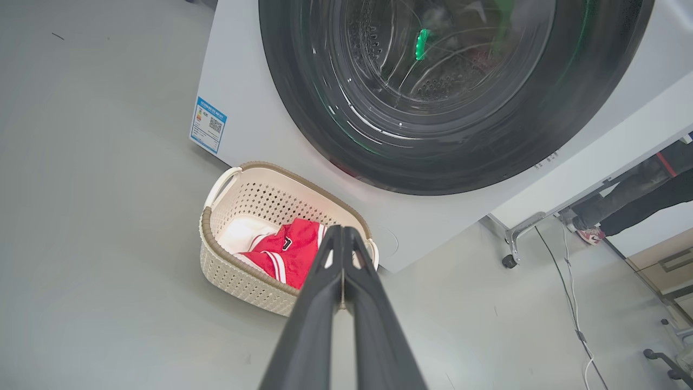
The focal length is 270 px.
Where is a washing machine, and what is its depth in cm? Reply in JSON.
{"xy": [417, 101], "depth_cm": 43.6}
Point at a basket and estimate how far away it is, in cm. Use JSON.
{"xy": [268, 194], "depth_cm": 50.0}
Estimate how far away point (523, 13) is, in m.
0.32
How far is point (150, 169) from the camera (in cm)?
45.5
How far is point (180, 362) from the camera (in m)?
0.34
